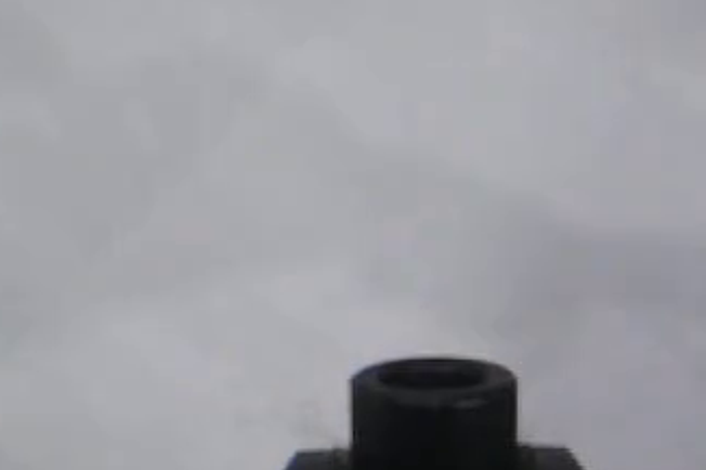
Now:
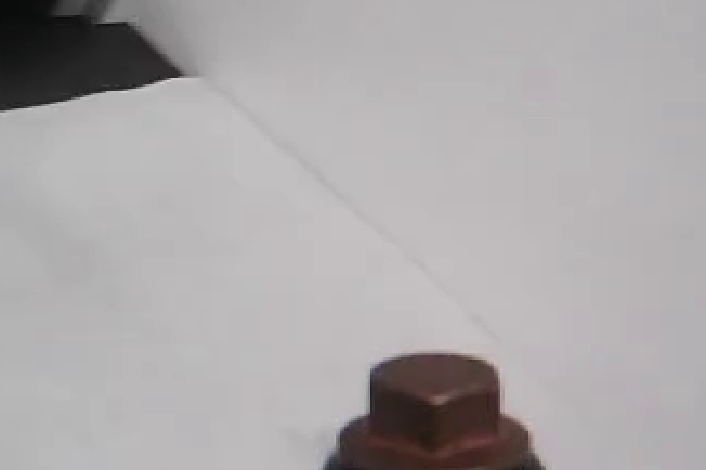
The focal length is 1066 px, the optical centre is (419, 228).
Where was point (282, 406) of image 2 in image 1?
out of view
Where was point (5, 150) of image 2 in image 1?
out of view
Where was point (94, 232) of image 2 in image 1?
out of view
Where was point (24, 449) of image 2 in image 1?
out of view
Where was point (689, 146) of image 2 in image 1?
out of view
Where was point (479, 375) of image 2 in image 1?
moved
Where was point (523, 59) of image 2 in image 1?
out of view
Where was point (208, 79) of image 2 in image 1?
out of view
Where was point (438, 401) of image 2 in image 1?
moved
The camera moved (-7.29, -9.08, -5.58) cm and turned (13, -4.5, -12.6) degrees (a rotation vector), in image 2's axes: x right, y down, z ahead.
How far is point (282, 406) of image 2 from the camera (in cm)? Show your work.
Match in image 1: out of view, so can't triangulate
Depth ~ 54.2 cm
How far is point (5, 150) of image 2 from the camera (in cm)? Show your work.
Match in image 1: out of view, so can't triangulate
Depth ~ 58.1 cm
